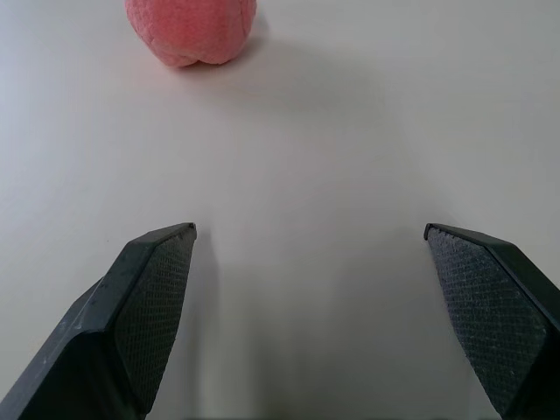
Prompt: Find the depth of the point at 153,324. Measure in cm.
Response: 7.1 centimeters

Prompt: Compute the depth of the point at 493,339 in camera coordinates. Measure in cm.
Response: 6.9 centimeters

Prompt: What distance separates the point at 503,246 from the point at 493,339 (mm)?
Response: 19 millimeters

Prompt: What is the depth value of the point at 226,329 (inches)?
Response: 3.8 inches

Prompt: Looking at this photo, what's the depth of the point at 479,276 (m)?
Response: 0.075 meters

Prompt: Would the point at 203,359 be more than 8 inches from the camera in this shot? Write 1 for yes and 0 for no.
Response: 0

